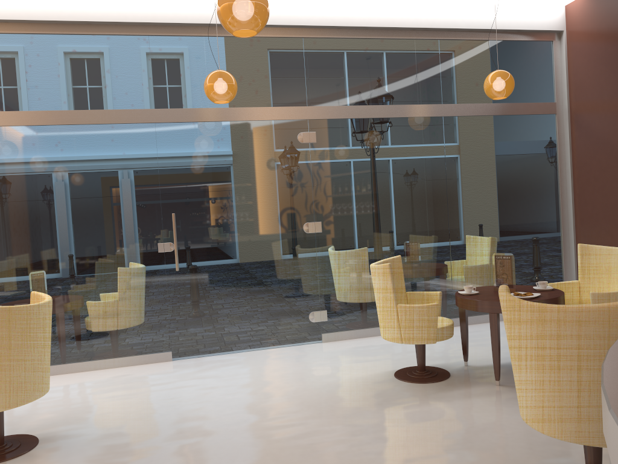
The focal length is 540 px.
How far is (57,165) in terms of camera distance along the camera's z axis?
535 cm

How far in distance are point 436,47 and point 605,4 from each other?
187cm

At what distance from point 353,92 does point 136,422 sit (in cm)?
406

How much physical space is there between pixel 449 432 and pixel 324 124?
11.9 feet

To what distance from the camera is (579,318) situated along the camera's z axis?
2313mm

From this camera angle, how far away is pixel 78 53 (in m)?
5.38

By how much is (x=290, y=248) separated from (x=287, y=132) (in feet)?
4.19

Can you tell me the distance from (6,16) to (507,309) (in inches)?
206

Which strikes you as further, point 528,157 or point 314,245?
point 528,157

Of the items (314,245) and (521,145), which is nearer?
(314,245)

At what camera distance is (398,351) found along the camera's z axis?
546 cm

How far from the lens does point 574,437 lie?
2410 mm

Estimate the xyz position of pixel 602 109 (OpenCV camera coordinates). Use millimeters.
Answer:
(3347, -1403, 6113)

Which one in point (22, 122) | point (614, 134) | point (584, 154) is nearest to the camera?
point (22, 122)

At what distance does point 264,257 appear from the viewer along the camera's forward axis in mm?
5852

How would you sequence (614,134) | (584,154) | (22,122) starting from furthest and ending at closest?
1. (584,154)
2. (614,134)
3. (22,122)

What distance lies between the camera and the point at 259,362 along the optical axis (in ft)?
17.7

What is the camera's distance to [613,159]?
19.7 feet

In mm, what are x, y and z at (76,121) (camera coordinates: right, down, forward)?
(-2333, -1113, 5380)

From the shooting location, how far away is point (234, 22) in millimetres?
2943

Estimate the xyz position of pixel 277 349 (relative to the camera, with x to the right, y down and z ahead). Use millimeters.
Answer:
(-340, 1282, 5847)

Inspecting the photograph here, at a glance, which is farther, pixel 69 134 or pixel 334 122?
pixel 334 122

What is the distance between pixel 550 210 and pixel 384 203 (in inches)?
86.7
